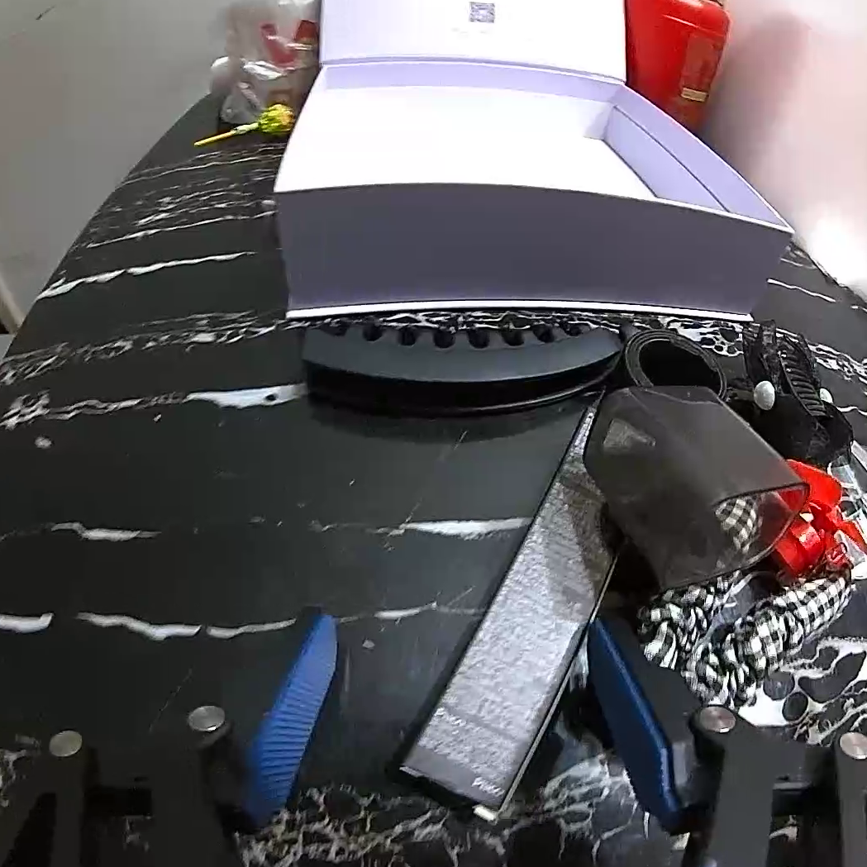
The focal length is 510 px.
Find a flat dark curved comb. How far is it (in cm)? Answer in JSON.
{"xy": [459, 366], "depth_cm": 16.2}
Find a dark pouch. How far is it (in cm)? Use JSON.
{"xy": [683, 490], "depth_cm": 10.1}
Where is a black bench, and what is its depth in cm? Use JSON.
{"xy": [145, 507], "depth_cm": 14.4}
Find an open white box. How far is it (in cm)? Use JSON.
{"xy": [526, 201], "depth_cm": 15.9}
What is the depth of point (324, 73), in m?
0.24
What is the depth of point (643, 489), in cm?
11.4
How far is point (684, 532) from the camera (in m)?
0.11
